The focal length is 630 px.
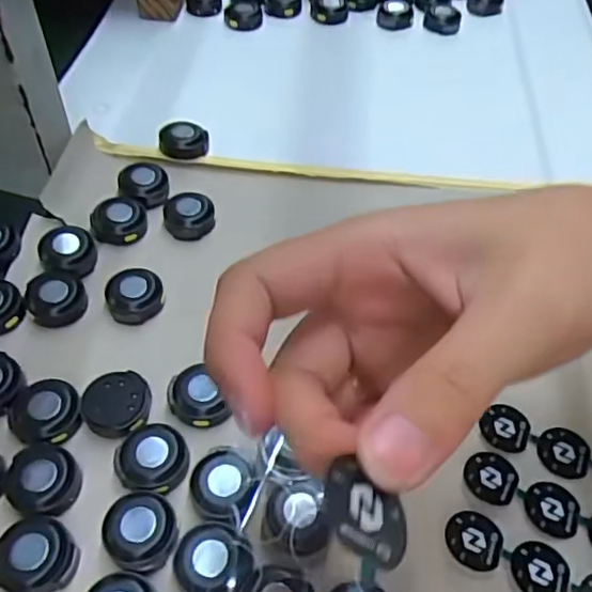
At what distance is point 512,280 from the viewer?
0.506 ft

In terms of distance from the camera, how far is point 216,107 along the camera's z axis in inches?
21.56

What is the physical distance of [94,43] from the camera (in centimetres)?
49.8

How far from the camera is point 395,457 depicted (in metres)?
0.137

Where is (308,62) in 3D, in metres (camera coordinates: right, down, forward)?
(0.010, -0.193, 0.520)

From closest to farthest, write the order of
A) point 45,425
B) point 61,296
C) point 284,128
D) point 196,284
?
point 45,425 → point 61,296 → point 196,284 → point 284,128

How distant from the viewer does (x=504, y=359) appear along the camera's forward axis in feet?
0.490

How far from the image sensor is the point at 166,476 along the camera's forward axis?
0.873 ft

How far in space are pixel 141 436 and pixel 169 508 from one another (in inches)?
1.31

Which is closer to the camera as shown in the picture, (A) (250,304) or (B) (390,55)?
(A) (250,304)

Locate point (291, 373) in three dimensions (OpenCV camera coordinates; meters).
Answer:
(-0.001, 0.021, 0.171)

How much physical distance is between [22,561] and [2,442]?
6.0cm

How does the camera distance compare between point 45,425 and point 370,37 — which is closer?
point 45,425

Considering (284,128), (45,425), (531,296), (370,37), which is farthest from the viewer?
(284,128)

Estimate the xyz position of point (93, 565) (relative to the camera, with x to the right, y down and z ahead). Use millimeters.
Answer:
(-82, 110, 256)

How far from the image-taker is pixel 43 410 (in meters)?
0.281

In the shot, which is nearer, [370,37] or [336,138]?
[370,37]

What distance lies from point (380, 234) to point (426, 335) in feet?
0.127

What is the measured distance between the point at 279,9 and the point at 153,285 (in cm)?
29.6

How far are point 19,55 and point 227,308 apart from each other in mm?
225

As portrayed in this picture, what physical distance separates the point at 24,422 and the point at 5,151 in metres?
0.155

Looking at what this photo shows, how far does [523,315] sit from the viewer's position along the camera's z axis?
151mm

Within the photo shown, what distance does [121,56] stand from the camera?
0.509 m
